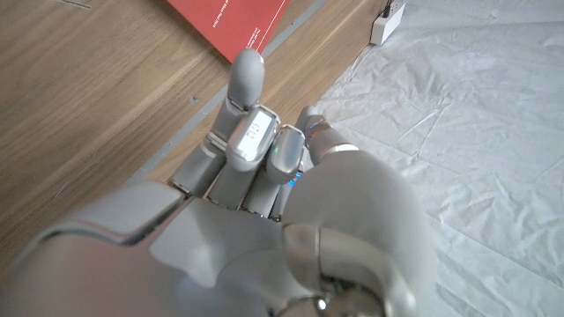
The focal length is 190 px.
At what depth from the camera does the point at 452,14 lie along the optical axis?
2.306 feet

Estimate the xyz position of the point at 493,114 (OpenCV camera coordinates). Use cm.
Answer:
(55.3, -11.7, 50.4)

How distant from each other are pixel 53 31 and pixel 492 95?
87.4 centimetres

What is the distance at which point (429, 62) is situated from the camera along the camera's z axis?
63.0 cm

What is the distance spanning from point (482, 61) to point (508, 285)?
1.855ft

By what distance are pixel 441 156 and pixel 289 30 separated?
46.7 cm

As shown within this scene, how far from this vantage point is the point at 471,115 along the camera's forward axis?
0.516m

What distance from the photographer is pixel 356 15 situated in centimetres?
59.8

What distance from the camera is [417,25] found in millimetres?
726

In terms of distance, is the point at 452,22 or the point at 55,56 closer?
the point at 55,56

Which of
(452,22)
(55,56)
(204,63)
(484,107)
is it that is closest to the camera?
(55,56)

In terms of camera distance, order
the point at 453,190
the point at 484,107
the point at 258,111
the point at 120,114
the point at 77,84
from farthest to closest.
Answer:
the point at 484,107, the point at 453,190, the point at 120,114, the point at 77,84, the point at 258,111

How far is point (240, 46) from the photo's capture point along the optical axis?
0.327m

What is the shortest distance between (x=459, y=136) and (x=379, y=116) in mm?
194

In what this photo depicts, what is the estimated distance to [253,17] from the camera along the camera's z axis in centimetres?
32.0

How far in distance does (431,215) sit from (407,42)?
0.580m

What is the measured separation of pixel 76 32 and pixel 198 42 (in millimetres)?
144

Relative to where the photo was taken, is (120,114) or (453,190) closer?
(120,114)

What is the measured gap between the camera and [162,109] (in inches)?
12.69

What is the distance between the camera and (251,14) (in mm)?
314

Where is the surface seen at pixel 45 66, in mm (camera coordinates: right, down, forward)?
(-254, -98, 214)

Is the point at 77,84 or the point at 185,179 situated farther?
the point at 77,84

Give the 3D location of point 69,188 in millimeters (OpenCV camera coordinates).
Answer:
(-302, 34, 282)
